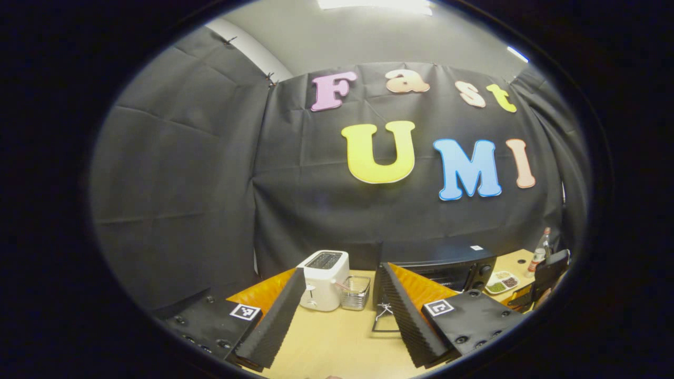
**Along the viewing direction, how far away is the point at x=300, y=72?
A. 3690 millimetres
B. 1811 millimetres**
B

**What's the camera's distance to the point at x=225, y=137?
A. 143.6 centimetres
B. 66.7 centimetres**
B

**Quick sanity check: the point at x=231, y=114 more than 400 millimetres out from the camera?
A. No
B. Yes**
B

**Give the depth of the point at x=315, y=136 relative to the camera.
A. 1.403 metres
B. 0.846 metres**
B

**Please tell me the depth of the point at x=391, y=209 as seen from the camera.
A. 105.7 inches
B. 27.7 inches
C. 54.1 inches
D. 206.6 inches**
B

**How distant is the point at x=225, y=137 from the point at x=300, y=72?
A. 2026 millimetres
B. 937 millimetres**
A

